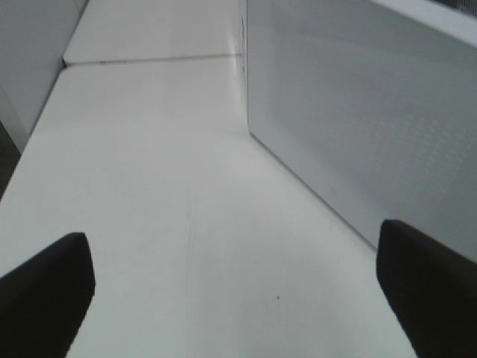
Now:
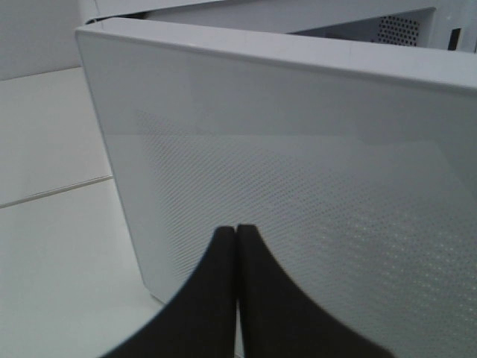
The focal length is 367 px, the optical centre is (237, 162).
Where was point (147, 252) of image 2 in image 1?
[254, 104]
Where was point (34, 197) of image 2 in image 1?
[178, 59]
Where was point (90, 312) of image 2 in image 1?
[211, 135]
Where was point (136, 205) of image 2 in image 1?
[255, 72]
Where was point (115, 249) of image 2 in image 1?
[229, 104]
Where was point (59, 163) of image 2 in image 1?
[195, 37]
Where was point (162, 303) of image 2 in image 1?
[254, 141]
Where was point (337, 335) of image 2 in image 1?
on the gripper
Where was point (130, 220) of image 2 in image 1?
[248, 81]
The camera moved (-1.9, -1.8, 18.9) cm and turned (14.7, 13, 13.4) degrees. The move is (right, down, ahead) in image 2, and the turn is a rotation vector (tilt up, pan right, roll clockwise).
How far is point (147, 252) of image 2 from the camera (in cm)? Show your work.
Match in image 1: (254, 104)
Lens distortion: small
Without the rotation = (254, 104) rotated by (-14.7, -13, -13.4) degrees = (167, 206)
Disparity in y = 206 - 252 = -46 px
Pixels from centre = 206 - 162 = 44 px
Depth = (focal length × move down - pixels from centre × move ahead) / disparity = (367 × (-1.8) - 44 × 18.9) / (-46) = (-660.6 - 831.6) / (-46) = -1492.2 / (-46) = 32.4 cm
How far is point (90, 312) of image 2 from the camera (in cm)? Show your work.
Match in image 1: (211, 135)
Lens distortion: small
Without the rotation = (211, 135) rotated by (-14.7, -13, -13.4) degrees = (129, 248)
Disparity in y = 248 - 312 = -64 px
Pixels from centre = 248 - 162 = 86 px
Depth = (focal length × move down - pixels from centre × move ahead) / disparity = (367 × (-1.8) - 86 × 18.9) / (-64) = (-660.6 - 1625.4) / (-64) = -2286 / (-64) = 35.7 cm
